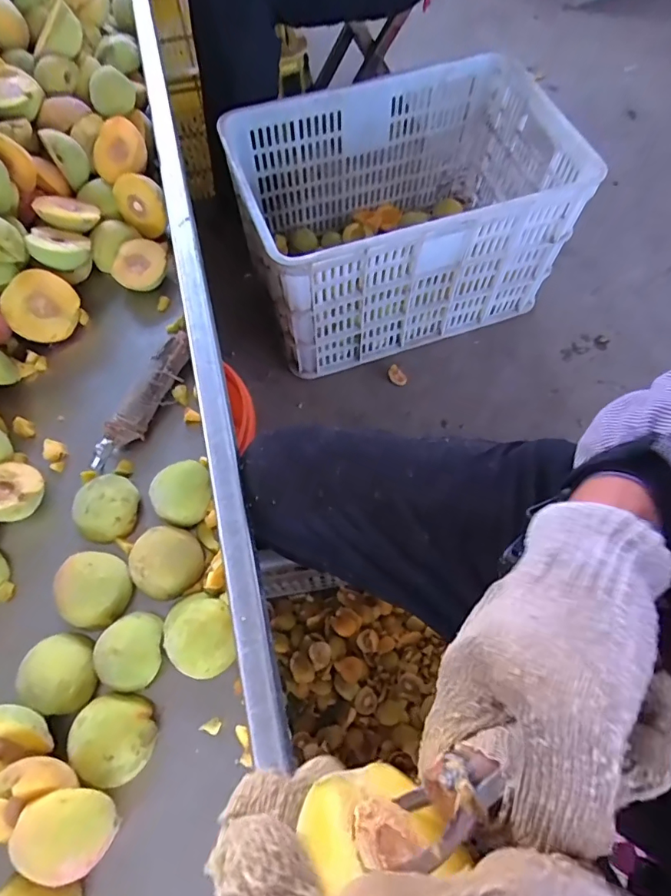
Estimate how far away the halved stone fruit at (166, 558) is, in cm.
38.1
